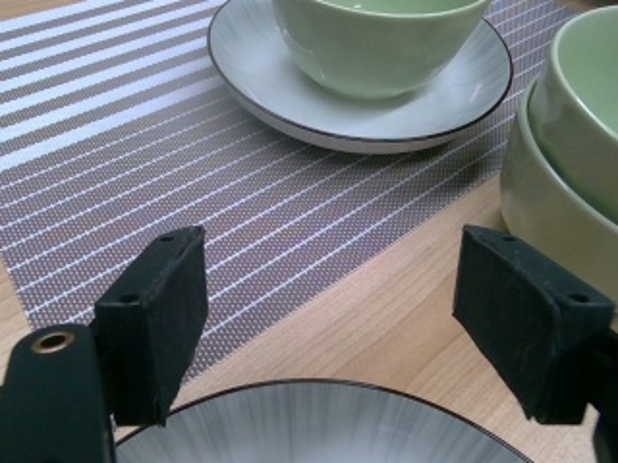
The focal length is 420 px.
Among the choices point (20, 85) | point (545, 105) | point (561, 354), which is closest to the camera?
point (561, 354)

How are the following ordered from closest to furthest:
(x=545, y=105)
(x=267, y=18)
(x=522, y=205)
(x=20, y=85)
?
(x=545, y=105)
(x=522, y=205)
(x=20, y=85)
(x=267, y=18)

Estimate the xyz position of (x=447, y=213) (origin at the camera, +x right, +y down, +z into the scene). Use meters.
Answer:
(0.071, -0.009, 0.219)

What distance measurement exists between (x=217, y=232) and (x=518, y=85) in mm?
232

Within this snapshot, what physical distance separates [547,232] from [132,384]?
153mm

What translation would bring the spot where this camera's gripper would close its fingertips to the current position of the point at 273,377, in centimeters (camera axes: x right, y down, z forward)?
(-1.9, 4.9, 4.8)

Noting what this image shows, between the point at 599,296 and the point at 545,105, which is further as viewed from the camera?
the point at 545,105

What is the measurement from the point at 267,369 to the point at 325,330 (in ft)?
0.094

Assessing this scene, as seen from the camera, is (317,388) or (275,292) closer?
(317,388)

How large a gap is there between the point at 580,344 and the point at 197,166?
194mm

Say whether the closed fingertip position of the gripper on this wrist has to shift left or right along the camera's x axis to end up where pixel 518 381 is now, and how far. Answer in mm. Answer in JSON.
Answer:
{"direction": "right", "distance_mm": 34}

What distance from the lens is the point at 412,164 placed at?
238 mm

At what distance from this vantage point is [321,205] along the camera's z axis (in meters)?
0.215

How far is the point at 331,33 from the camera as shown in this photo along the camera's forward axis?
0.200m

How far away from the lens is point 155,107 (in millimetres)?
249

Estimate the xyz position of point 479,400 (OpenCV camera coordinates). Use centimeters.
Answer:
(6.6, 6.5, 16.4)

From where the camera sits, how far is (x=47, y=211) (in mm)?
199

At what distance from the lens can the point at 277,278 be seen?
0.615ft

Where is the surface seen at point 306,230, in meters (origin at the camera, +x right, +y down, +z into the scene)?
(-0.002, 0.000, 0.205)

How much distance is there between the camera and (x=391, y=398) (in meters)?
0.124

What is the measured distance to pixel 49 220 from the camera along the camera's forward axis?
0.642 ft

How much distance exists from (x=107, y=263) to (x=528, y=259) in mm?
168

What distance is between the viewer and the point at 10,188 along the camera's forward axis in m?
0.205

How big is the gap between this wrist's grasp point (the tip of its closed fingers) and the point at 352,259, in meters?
0.085

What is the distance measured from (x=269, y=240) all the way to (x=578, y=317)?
0.479 feet

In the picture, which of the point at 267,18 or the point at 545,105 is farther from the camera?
the point at 267,18

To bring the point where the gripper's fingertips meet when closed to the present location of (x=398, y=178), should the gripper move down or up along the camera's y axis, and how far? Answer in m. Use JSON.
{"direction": "up", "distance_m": 0.037}
